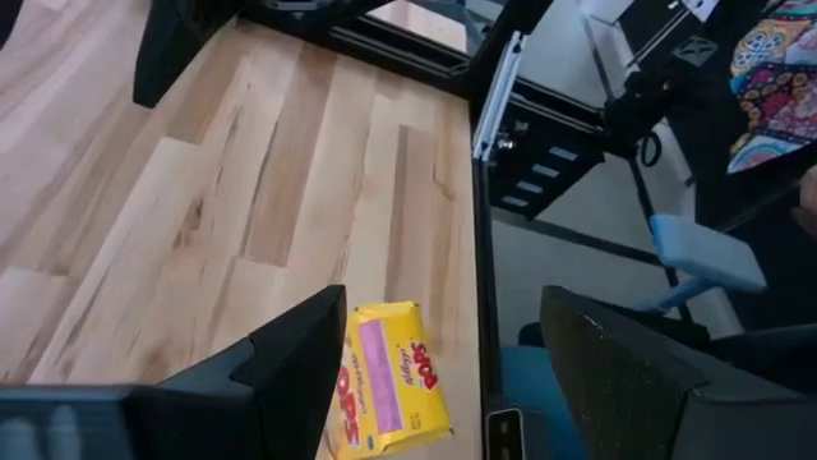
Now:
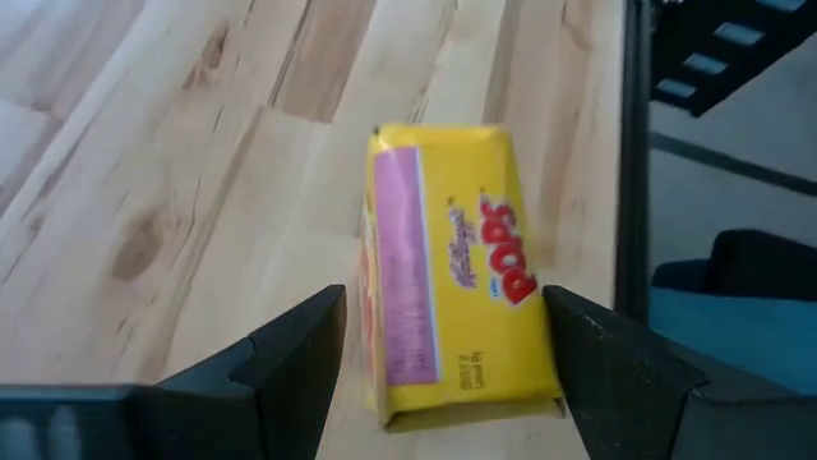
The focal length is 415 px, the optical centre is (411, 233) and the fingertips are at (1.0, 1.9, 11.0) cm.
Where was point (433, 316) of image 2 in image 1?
[397, 399]
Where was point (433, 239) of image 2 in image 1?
[393, 364]
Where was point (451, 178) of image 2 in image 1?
[397, 334]
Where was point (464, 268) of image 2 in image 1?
[407, 376]
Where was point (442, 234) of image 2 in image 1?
[396, 361]
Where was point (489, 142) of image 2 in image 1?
[410, 314]
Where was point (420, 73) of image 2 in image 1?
[343, 224]
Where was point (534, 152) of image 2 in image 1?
[423, 277]
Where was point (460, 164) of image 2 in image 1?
[399, 326]
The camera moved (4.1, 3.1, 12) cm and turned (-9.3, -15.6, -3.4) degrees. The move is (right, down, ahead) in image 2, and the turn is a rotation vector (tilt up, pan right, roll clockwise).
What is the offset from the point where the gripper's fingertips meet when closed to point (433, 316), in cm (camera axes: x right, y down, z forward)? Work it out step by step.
In image 1: (397, 399)
Lens distortion: small
Without the rotation = (397, 399) rotated by (9.3, 15.6, 3.4) degrees = (502, 330)
Shift in x = 502 - 433 = 69 px
Pixels from centre = 502 - 411 = 91 px
Depth = (focal length * move right - pixels from centre * move ahead) / shift = (415 * 4.1 - 91 * 12) / 69 = (1701.5 - 1092) / 69 = 609.5 / 69 = 8.8 cm
Right of the camera = (x - centre x) * depth / focal length = (433 - 411) * 8.8 / 415 = 0.5 cm
Down from the camera = (y - centre y) * depth / focal length = (316 - 233) * 8.8 / 415 = 1.8 cm
From the fingertips = (right, down, depth) - fingertips = (0.5, 1.8, 8.8) - (1.0, 1.9, 11.0) = (-0.5, -0.1, -2.2) cm
Between the fingers? yes
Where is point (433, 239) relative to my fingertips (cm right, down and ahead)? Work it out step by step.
In image 1: (393, 364)
Lens distortion: small
Without the rotation = (393, 364) rotated by (9.3, 15.6, 3.4) degrees = (501, 297)
Shift in x = 501 - 433 = 68 px
Pixels from centre = 501 - 411 = 90 px
Depth = (focal length * move right - pixels from centre * move ahead) / shift = (415 * 4.1 - 90 * 12) / 68 = (1701.5 - 1080) / 68 = 621.5 / 68 = 9.1 cm
Right of the camera = (x - centre x) * depth / focal length = (433 - 411) * 9.1 / 415 = 0.5 cm
Down from the camera = (y - centre y) * depth / focal length = (239 - 233) * 9.1 / 415 = 0.1 cm
From the fingertips = (right, down, depth) - fingertips = (0.5, 0.1, 9.1) - (1.0, 1.9, 11.0) = (-0.5, -1.8, -1.9) cm
Between the fingers? no
